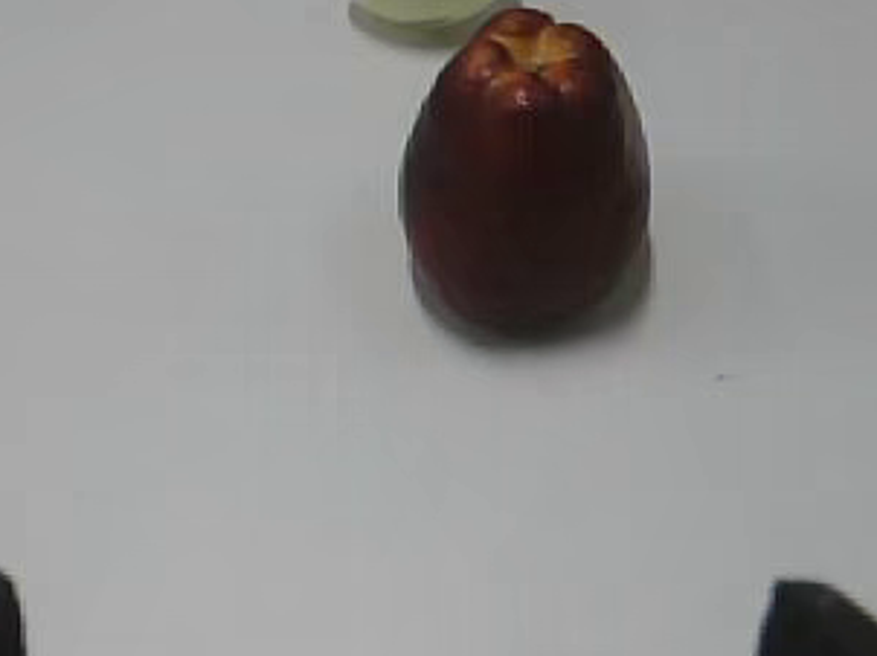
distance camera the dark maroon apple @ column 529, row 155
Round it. about 37 cm
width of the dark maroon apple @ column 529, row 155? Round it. about 7 cm
